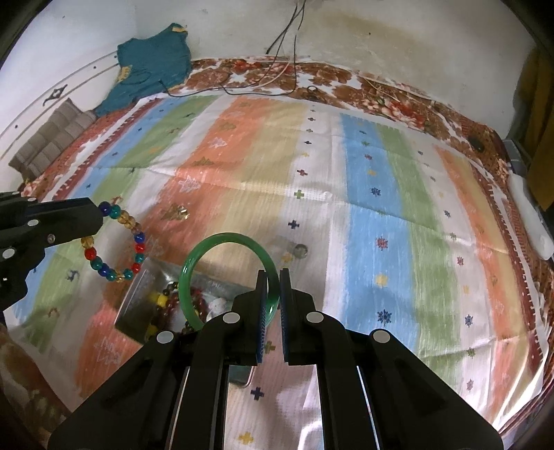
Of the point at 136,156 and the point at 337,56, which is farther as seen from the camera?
the point at 337,56

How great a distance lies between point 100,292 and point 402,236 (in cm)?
46.5

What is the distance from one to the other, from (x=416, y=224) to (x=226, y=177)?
0.352 meters

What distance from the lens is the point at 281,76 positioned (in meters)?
0.676

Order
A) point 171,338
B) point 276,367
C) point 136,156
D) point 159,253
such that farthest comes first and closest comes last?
point 136,156, point 159,253, point 276,367, point 171,338

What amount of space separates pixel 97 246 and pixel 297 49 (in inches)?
39.26

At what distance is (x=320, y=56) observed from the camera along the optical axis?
2.293ft

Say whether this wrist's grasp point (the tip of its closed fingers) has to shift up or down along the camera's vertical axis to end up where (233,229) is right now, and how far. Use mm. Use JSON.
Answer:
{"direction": "up", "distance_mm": 32}

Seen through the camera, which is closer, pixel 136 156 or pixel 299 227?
pixel 299 227

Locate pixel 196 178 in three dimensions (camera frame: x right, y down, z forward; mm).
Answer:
(-143, -86, 357)

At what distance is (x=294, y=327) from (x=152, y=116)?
2.271 feet

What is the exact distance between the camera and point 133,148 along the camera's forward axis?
0.410 meters

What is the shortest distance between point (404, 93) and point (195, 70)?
0.912 m

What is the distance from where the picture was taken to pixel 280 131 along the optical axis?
460 mm

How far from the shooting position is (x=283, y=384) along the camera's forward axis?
0.587ft

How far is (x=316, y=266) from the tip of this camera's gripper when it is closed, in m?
0.152

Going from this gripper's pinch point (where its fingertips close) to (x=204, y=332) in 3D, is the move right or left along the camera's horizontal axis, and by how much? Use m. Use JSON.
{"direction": "left", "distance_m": 0.027}

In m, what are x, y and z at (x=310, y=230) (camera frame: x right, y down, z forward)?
(0.050, 0.005, 0.306)

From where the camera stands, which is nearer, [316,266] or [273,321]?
[273,321]

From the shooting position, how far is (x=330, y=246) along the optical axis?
0.290 m

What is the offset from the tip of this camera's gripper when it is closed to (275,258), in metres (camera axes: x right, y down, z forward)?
(-0.002, 0.006, 0.149)

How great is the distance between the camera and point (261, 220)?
313 mm

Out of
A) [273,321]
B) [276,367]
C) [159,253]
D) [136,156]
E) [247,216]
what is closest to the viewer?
[276,367]

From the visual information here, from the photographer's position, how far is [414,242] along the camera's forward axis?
0.303 m

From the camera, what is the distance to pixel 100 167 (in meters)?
0.372

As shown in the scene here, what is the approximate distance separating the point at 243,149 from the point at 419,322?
0.439m

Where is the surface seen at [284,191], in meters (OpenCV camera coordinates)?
(0.013, -0.057, 0.344)
